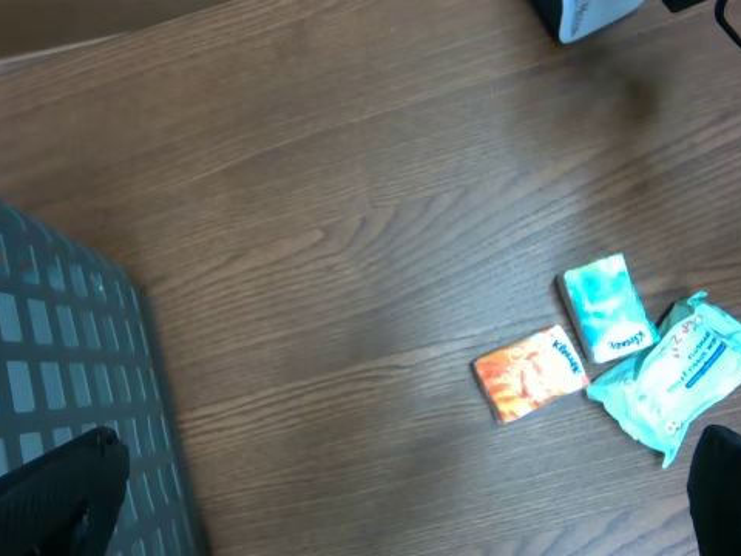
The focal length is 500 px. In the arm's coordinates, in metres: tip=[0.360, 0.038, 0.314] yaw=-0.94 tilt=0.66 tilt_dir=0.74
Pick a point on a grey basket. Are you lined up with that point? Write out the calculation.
Grey basket: pixel (28, 354)
Going straight down, the gripper lands at: (424, 397)
Gap right in the picture ≈ -0.199 m
Gap up in the picture ≈ 0.025 m
Picture right, in the arm's axes = (cos(yaw), sin(yaw)) = (cos(-0.94), sin(-0.94)) = (0.590, -0.808)
Picture up, in the arm's axes = (-sin(yaw), cos(yaw)) = (0.808, 0.590)
Move = gap right · picture right + gap up · picture up = -0.199 · (0.590, -0.808) + 0.025 · (0.808, 0.590) = (-0.097, 0.176) m
Goal = tip + move = (0.360, 0.038) + (-0.097, 0.176) = (0.263, 0.214) m
Length of the move = √((-0.097)² + 0.176²) = 0.201 m
Lined up (within 0.02 m)? 0.201 ≥ 0.02, so no
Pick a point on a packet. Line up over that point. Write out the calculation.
Packet: pixel (663, 386)
Going straight down, the gripper lands at: (424, 397)
Gap right in the picture ≈ 0.177 m
Gap up in the picture ≈ 0.010 m
Picture right, in the arm's axes = (cos(yaw), sin(yaw)) = (cos(-0.94), sin(-0.94)) = (0.590, -0.808)
Picture up, in the arm's axes = (-sin(yaw), cos(yaw)) = (0.808, 0.590)
Move = gap right · picture right + gap up · picture up = 0.177 · (0.590, -0.808) + 0.010 · (0.808, 0.590) = (0.113, -0.137) m
Goal = tip + move = (0.360, 0.038) + (0.113, -0.137) = (0.473, -0.099) m
Length of the move = √(0.113² + (-0.137)²) = 0.178 m
Lined up before moving (within 0.02 m)? 0.178 ≥ 0.02, so no
